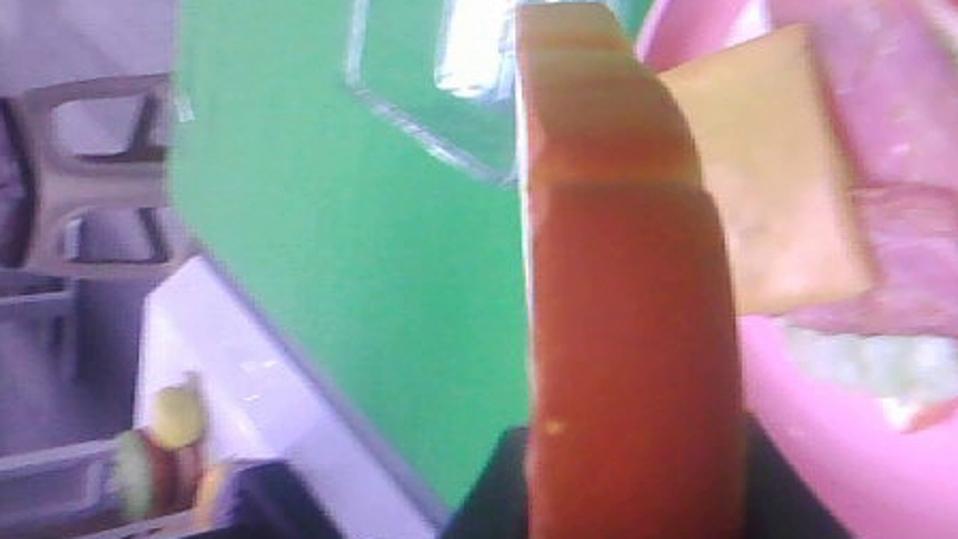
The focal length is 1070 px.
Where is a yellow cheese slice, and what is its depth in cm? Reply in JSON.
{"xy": [777, 172], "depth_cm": 31.7}
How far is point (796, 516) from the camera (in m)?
0.093
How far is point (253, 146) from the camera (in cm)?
68.9
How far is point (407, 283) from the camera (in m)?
0.564
